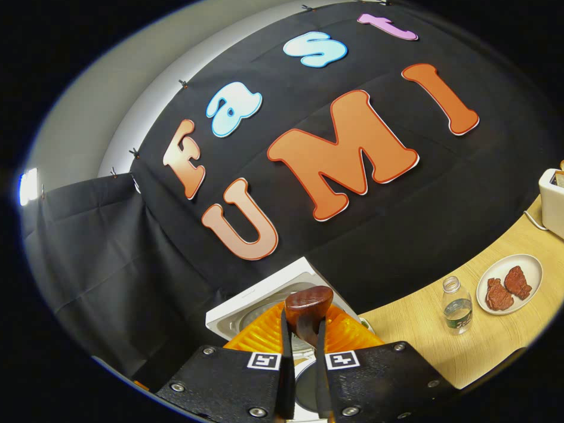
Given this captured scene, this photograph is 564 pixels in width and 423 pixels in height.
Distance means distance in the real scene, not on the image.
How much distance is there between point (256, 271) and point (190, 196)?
41.3cm

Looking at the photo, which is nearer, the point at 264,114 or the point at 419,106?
the point at 419,106

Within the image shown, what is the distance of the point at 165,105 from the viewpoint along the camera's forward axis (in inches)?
26.36

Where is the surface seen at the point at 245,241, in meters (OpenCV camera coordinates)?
(-0.129, 0.117, 0.658)

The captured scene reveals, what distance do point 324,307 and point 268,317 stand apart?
3.8cm

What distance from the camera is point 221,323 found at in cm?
25.1

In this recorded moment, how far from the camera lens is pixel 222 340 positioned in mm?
581

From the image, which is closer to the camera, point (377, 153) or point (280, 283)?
point (280, 283)

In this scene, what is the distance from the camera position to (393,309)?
44.5cm

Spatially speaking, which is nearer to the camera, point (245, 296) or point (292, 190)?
point (245, 296)

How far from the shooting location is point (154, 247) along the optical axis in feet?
2.296

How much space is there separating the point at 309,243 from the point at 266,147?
347mm

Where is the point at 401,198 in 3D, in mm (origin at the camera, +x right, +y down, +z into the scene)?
(307, -41, 429)

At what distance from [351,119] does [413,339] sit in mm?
660

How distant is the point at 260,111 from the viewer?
0.497 metres

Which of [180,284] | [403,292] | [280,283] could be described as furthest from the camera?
[180,284]

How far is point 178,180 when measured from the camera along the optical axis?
0.701 metres

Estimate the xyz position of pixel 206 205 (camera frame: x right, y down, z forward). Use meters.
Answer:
(-0.283, -0.026, 0.677)

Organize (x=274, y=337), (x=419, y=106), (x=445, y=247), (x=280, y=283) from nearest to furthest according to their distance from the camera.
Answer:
1. (x=274, y=337)
2. (x=280, y=283)
3. (x=419, y=106)
4. (x=445, y=247)

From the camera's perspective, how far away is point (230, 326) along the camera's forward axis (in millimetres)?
257

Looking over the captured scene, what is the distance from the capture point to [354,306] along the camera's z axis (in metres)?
0.585

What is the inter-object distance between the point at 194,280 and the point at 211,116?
73.4 centimetres

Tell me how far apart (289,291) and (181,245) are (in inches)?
27.87
